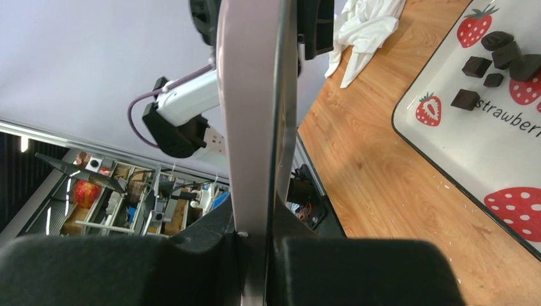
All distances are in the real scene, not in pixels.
(1) Quick check: how far is the spot at (x=15, y=199) from the spot at (x=521, y=125)? Tell me briefly.
Solution: Roughly 170.7 inches in a straight line.
(2) The spot at (x=451, y=202) or the spot at (x=15, y=199), which one's closer? Answer in a sentence.
Solution: The nearer one is the spot at (x=451, y=202).
(3) Which object has the greater depth, the spot at (x=207, y=229) or the spot at (x=314, y=176)? Answer in a sentence.
Solution: The spot at (x=314, y=176) is the more distant one.
(4) Estimate the distance between the camera and the spot at (x=358, y=221). Tell me briefly.
Solution: 21.3 inches or so.
(5) What is the depth value of the spot at (x=104, y=199)? Answer in a sentence.
Solution: The spot at (x=104, y=199) sits about 133.7 inches away.
(6) Along the viewing direction, how far away is the spot at (x=521, y=125)? Tell me briefly.
Solution: Estimated at 13.1 inches.
